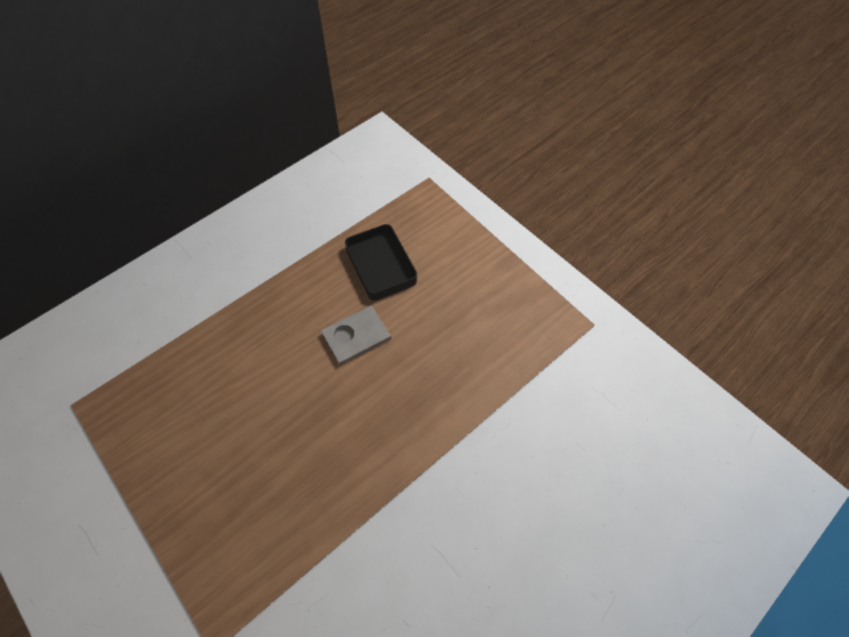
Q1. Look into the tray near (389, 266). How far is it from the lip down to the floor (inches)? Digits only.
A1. 0.8

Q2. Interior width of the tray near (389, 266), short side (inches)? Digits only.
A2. 2.9

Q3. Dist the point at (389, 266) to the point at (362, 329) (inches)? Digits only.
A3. 4.7

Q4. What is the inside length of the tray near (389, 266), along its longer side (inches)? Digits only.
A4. 4.2

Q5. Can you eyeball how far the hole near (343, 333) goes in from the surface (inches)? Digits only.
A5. 0.4

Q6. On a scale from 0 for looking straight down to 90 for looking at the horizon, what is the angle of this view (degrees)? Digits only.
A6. 29

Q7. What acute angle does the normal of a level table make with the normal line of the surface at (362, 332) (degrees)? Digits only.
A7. 0

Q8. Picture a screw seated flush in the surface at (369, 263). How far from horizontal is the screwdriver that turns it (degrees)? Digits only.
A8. 90

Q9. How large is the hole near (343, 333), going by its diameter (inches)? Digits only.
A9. 1.1

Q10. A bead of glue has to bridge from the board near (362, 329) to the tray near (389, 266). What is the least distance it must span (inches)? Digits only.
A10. 0.5

